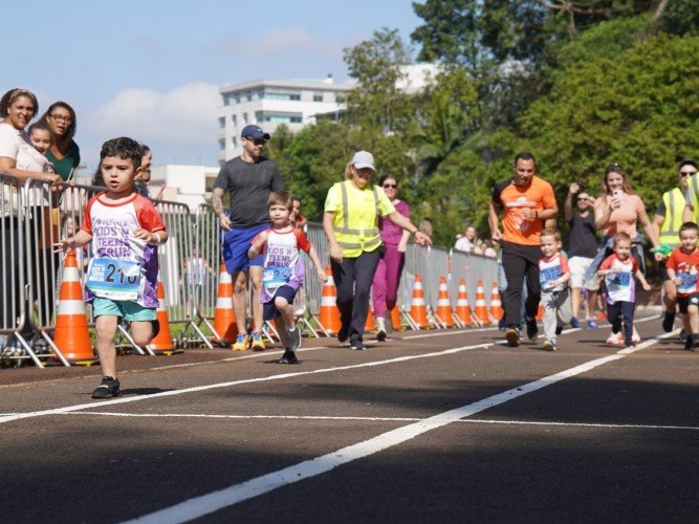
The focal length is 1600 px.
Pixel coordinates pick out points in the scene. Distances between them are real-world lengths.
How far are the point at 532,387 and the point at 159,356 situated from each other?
17.3 ft

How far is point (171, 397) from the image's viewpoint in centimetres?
911

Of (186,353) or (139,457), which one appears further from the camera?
(186,353)

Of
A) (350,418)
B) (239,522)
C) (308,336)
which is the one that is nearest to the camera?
(239,522)

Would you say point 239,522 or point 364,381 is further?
point 364,381

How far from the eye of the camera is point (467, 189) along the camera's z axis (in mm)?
75975

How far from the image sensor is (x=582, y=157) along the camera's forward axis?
61.3 meters

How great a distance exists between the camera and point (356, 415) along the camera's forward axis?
7994 millimetres

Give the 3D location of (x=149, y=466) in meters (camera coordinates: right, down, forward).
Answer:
(-0.74, 0.76, 5.92)

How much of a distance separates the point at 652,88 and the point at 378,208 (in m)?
46.5

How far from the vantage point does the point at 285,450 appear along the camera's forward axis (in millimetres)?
6450

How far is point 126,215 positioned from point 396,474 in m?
3.97

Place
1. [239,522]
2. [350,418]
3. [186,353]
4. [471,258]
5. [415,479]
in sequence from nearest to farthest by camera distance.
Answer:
[239,522]
[415,479]
[350,418]
[186,353]
[471,258]

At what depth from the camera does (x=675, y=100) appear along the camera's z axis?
2401 inches

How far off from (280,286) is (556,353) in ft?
9.51

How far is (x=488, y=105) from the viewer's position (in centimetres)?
7943

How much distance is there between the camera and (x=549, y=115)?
64.0 m

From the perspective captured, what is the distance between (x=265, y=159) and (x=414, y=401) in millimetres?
7787

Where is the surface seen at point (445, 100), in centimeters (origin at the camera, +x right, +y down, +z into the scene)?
(467, -785, 7771)

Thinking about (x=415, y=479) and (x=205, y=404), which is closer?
(x=415, y=479)

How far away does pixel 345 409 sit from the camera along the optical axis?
838 cm

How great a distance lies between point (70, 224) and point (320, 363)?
2977 millimetres

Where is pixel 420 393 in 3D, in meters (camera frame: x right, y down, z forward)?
(0.42, 0.78, 9.48)
